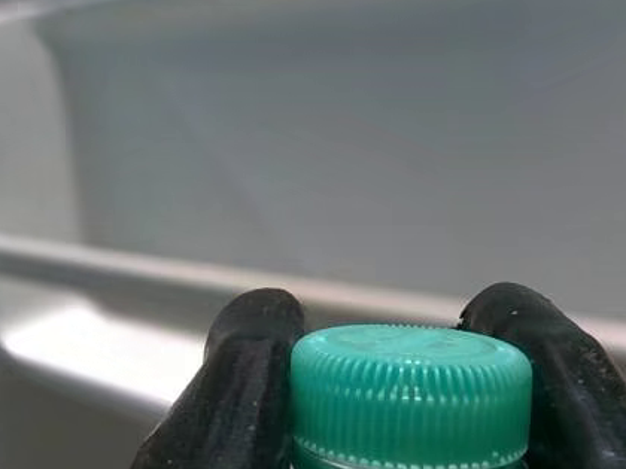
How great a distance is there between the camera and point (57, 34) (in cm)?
26.4

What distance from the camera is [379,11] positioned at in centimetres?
18.7

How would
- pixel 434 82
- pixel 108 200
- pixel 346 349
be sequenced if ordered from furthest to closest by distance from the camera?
1. pixel 108 200
2. pixel 434 82
3. pixel 346 349

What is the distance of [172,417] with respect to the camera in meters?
0.065

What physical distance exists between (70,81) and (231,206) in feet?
0.308

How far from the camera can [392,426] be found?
6.1 centimetres

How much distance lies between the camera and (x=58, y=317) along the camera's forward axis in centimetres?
24.0

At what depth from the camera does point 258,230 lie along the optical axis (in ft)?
0.773

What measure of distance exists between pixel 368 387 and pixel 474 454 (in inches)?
0.53

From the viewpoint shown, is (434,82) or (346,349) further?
(434,82)

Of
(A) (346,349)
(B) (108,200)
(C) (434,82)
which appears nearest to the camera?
(A) (346,349)

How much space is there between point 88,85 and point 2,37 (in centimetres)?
3.7

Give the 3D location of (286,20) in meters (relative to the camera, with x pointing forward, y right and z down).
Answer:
(0.207, -0.009, -0.072)

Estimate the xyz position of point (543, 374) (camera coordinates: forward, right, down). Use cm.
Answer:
(6.6, 2.6, 1.6)

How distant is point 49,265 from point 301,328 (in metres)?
0.177

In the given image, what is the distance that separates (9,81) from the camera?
26.1 centimetres

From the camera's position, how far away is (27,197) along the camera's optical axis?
268 mm

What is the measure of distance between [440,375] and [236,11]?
0.612 ft

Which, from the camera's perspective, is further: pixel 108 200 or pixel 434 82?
pixel 108 200

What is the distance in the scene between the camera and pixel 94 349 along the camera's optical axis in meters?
0.226

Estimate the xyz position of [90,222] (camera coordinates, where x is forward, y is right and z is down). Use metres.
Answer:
(0.281, -0.102, -0.005)

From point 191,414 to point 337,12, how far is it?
0.530 ft
